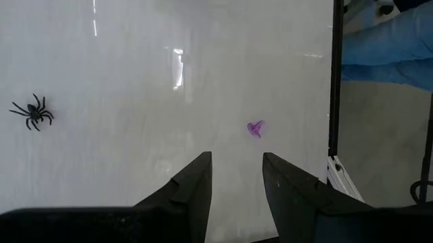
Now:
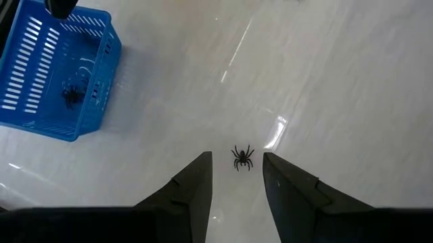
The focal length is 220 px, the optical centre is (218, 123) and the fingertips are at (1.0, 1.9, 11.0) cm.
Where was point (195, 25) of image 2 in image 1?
out of view
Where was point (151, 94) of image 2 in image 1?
out of view
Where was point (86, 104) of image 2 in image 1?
out of view
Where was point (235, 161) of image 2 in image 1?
[27, 121]
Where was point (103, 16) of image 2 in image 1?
out of view
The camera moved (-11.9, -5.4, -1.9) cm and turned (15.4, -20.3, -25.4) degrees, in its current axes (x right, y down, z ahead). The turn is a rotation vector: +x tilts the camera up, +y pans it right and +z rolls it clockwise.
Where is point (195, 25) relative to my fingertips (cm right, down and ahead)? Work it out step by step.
In image 1: out of view, so can't triangulate
Estimated depth ≈ 30.0 cm
Right of the camera ≈ -3.2 cm
Down from the camera ≈ -13.6 cm
From the fingertips = (right, down, depth) - fingertips = (-3.2, -13.6, 30.0) - (1.0, 1.9, 11.0) = (-4.2, -15.5, 19.0) cm
Would closing now pinch that exact spot? no
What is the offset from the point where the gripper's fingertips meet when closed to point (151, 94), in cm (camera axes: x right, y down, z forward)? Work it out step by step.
In image 1: out of view, so can't triangulate
Estimated depth ≈ 29.5 cm
Right of the camera = (x - centre x) · depth / focal length = (151 - 218) · 29.5 / 220 = -9.0 cm
Down from the camera = (y - centre y) · depth / focal length = (94 - 123) · 29.5 / 220 = -3.9 cm
From the fingertips = (right, down, depth) - fingertips = (-9.0, -3.9, 29.5) - (1.0, 1.9, 11.0) = (-10.0, -5.8, 18.5) cm
Would closing now pinch that exact spot? no
